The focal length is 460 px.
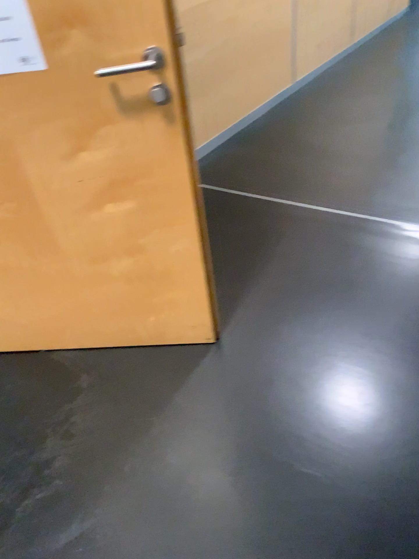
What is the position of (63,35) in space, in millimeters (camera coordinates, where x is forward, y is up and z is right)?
(1098, 566, -345)

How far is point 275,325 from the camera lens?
1.82 meters

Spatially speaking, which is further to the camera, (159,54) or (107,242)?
(107,242)

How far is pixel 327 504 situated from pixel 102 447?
0.71 metres

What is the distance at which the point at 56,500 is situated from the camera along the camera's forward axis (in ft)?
4.51

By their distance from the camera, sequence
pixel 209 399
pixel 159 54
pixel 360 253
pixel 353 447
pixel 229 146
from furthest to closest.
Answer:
pixel 229 146
pixel 360 253
pixel 209 399
pixel 353 447
pixel 159 54

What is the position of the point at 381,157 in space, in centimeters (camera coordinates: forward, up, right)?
(288, 72, 108)

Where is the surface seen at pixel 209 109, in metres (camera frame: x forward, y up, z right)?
(2.99, 1.06, 0.01)

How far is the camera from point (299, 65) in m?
4.18

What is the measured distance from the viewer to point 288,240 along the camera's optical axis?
223 centimetres

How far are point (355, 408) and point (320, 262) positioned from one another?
2.49 feet

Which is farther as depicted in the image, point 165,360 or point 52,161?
point 165,360

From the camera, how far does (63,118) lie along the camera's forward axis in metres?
1.23

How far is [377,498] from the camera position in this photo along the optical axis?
4.20 ft

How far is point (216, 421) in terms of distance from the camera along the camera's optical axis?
152 cm

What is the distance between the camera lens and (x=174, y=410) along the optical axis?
1575 mm

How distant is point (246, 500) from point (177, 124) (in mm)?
1061

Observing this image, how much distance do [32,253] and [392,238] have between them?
159 cm

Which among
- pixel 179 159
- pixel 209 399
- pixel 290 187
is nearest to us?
pixel 179 159

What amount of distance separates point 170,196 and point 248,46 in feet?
7.87

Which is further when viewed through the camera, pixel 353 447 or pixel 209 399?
pixel 209 399

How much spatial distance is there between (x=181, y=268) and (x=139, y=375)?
18.0 inches

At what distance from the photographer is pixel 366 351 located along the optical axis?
1670 millimetres
